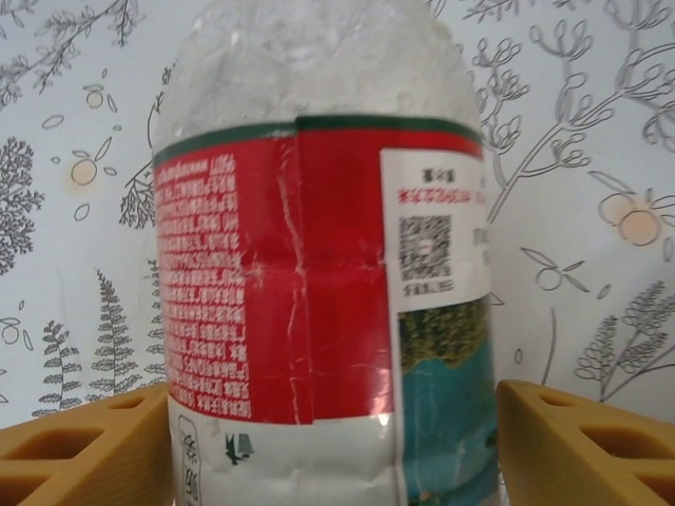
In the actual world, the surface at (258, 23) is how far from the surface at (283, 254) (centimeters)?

3.9 centimeters

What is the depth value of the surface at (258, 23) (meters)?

0.068 meters

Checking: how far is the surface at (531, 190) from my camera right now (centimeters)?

12.2 centimeters

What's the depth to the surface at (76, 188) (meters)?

0.138 meters

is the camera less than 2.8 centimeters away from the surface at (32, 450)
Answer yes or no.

No

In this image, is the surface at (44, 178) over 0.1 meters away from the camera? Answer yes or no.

Yes

